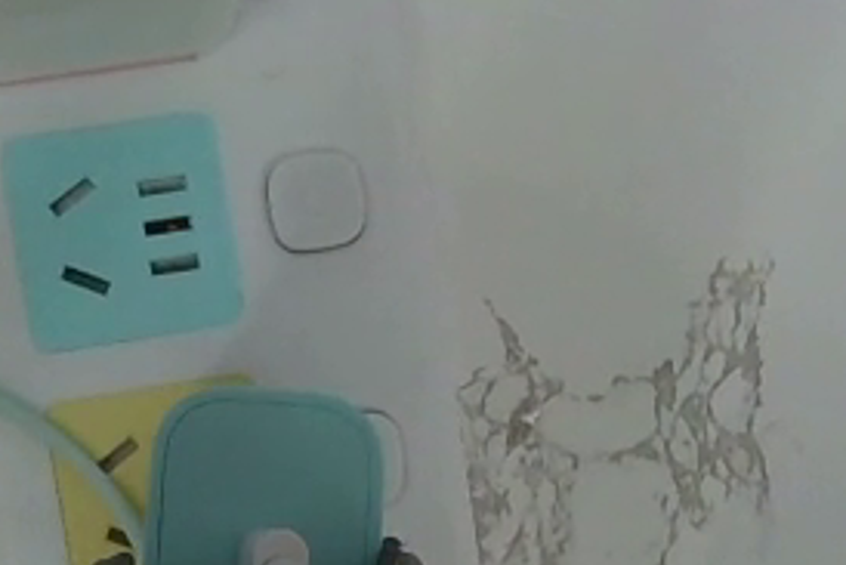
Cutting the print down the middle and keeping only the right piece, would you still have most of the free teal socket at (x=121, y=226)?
no
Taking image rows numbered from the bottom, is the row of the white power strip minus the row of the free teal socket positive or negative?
negative
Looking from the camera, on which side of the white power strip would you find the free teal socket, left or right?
left
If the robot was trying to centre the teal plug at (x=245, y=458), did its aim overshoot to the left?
no
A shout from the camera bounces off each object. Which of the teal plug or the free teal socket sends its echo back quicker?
the teal plug
